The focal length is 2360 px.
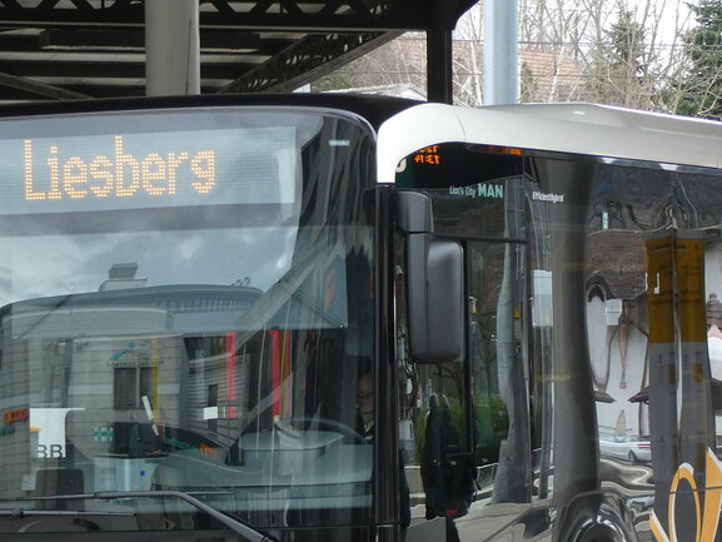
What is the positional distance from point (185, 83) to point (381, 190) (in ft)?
24.0

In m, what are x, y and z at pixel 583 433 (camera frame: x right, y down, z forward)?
(0.99, 0.73, 10.49)

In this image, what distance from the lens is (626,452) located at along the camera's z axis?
1088 cm

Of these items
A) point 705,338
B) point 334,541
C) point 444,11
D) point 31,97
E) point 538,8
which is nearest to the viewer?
point 334,541

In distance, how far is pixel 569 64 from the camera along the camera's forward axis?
55.9 metres

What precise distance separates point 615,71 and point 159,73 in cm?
4018

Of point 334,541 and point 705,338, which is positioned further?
point 705,338

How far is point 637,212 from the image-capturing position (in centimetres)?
1118

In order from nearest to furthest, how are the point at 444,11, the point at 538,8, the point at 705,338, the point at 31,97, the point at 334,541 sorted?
1. the point at 334,541
2. the point at 705,338
3. the point at 444,11
4. the point at 31,97
5. the point at 538,8

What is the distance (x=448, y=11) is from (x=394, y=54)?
4648cm

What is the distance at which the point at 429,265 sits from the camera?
8986 mm

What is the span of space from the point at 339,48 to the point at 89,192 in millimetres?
17449

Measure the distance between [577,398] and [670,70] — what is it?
151 feet

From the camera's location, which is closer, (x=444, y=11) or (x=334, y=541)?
(x=334, y=541)

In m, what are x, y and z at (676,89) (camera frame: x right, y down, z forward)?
(7.50, -4.32, 56.10)

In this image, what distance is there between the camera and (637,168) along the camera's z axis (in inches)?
443

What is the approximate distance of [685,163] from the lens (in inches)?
465

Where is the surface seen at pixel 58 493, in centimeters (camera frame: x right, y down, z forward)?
(-119, 87, 922)

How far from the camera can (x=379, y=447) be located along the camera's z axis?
896cm

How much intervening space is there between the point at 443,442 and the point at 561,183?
5.43ft

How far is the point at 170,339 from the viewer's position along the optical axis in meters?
9.09

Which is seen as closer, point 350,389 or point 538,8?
point 350,389

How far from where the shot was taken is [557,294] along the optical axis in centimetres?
1036
